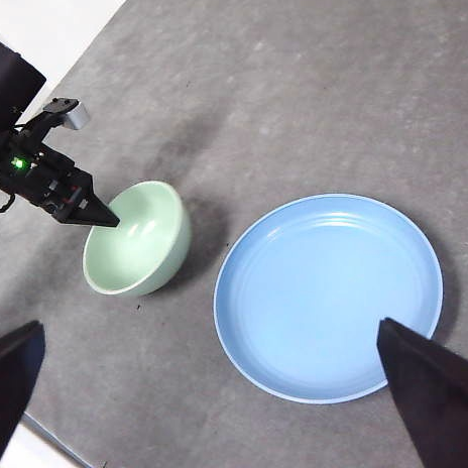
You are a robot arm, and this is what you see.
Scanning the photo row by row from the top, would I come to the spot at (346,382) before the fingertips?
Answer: No.
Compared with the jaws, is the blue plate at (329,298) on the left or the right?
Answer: Right.
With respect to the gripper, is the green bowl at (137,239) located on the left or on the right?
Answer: Left.
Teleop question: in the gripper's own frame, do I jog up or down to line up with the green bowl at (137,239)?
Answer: Down.
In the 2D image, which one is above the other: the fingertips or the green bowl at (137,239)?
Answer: The green bowl at (137,239).
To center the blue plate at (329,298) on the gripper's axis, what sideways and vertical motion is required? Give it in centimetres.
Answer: 10.6 cm to the right and 13.8 cm down.
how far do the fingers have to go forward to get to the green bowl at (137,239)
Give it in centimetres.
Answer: About 38.4 cm.
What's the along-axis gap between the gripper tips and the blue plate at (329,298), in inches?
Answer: About 10.0 in.
